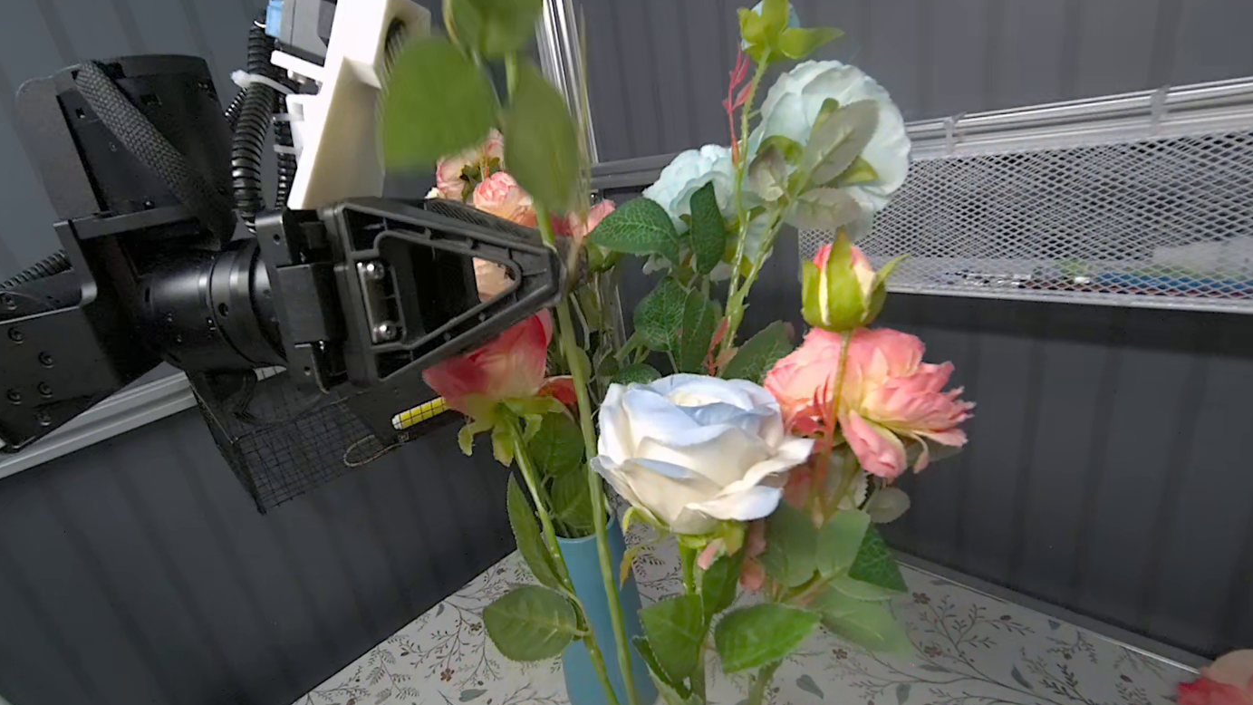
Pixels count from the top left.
<question>Suppose the pink rose located at (1250, 693) and the serrated leaf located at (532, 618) switched positions. On which side of the serrated leaf would the pink rose located at (1250, 693) then be, left or right?</question>
<answer>left</answer>
<question>To put a marker next to the serrated leaf on the side farthest from the pink rose located at (1250, 693), should it go on the right or left of the serrated leaf in the photo?</question>
<answer>left</answer>
<question>Would the pink rose located at (1250, 693) need a longer hook than the serrated leaf to pull it in to the camera?</question>
<answer>yes</answer>
